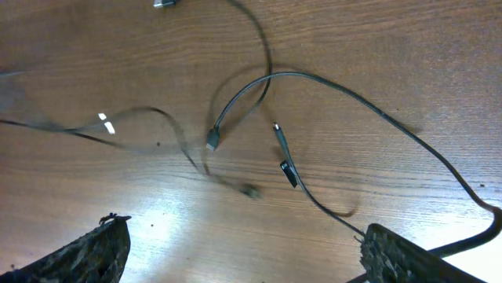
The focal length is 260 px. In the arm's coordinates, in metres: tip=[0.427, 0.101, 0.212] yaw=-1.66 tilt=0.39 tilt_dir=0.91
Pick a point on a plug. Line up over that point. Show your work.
Plug: pixel (213, 134)
Going straight down, the gripper lands at: (311, 131)
Gap right in the picture ≈ -0.126 m
Gap up in the picture ≈ -0.012 m
Picture right, in the arm's axes = (cos(yaw), sin(yaw)) = (cos(-1.66), sin(-1.66)) = (-0.089, -0.996)
Picture up, in the arm's axes = (-sin(yaw), cos(yaw)) = (0.996, -0.089)
Move = gap right · picture right + gap up · picture up = -0.126 · (-0.089, -0.996) + (-0.012) · (0.996, -0.089) = (-0.001, 0.127) m
New position = tip + move = (0.427, 0.101) + (-0.001, 0.127) = (0.426, 0.228) m
Distance to move = √((-0.001)² + 0.127²) = 0.127 m
Lined up before the move (within 0.02 m)? 0.127 ≥ 0.02, so no
